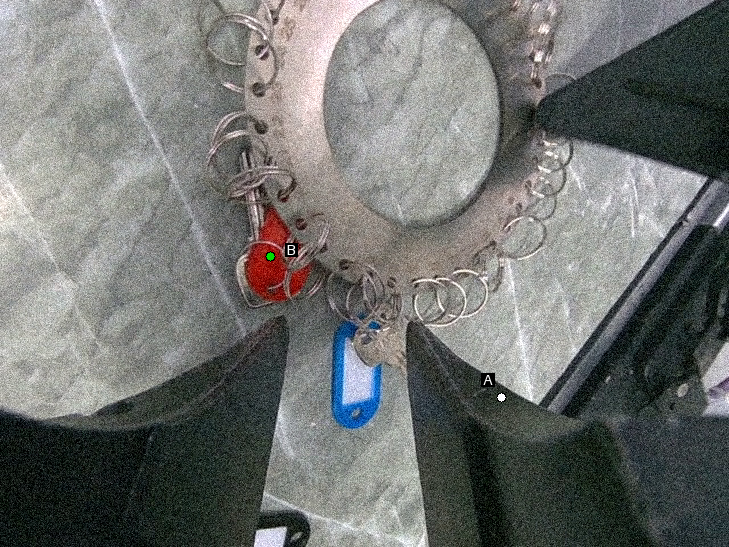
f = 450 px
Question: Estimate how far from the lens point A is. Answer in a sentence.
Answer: I'd say 0.085 m.

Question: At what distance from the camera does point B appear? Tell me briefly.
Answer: Somewhere near 0.153 m.

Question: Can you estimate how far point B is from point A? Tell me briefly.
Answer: Approximately 0.094 m.

